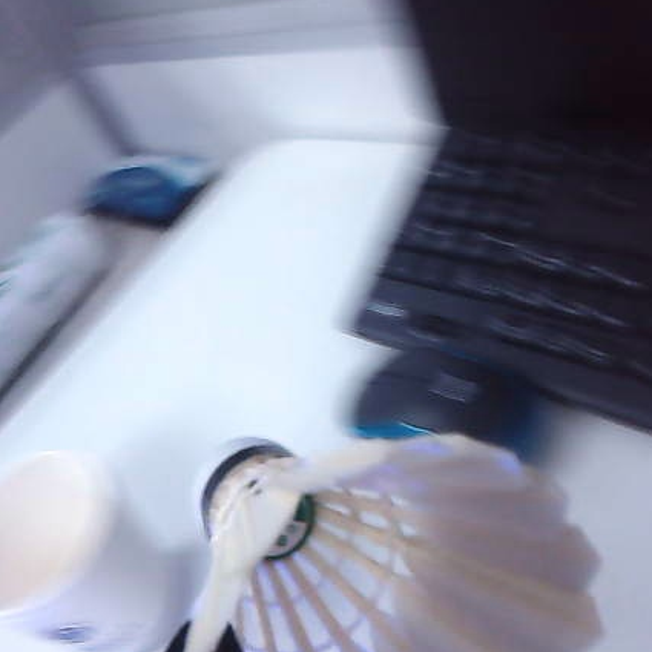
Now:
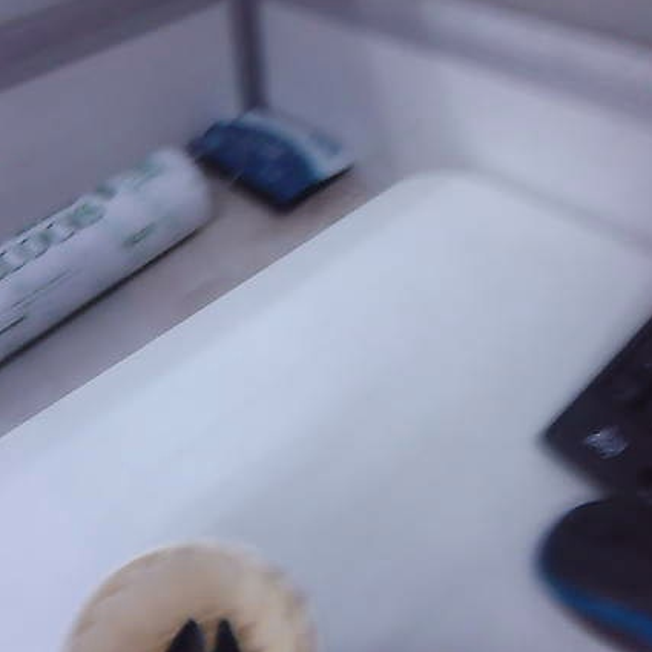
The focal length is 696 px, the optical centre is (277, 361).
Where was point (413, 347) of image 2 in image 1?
[254, 292]
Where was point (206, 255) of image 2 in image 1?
[117, 284]
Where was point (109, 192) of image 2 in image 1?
[17, 262]
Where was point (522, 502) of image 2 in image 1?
[337, 375]
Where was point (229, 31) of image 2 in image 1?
[83, 99]
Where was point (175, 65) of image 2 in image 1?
[47, 143]
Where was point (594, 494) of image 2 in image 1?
[390, 349]
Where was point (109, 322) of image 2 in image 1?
[51, 364]
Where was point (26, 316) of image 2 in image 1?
out of view
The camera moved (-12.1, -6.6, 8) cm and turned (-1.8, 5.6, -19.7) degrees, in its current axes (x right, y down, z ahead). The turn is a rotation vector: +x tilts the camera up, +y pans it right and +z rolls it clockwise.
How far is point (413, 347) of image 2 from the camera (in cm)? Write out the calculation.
In image 1: (254, 292)
Lens distortion: small
Corrected for the turn = (254, 292) rotated by (1.8, -5.6, 19.7) degrees = (215, 254)
Parallax in x = 215 − 413 = -198 px
Pixels from centre = 215 − 277 = -62 px
Depth = (focal length × move right − pixels from centre × move ahead) / parallax = (696 × (-12.1) − (-62) × 8) / (-198) = (-8421.6 − (-496)) / (-198) = -7925.6 / (-198) = 40.0 cm
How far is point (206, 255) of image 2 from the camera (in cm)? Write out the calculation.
In image 1: (117, 284)
Lens distortion: small
Corrected for the turn = (117, 284) rotated by (1.8, -5.6, 19.7) degrees = (85, 197)
Parallax in x = 85 − 206 = -121 px
Pixels from centre = 85 − 277 = -192 px
Depth = (focal length × move right − pixels from centre × move ahead) / parallax = (696 × (-12.1) − (-192) × 8) / (-121) = (-8421.6 − (-1536)) / (-121) = -6885.6 / (-121) = 56.9 cm
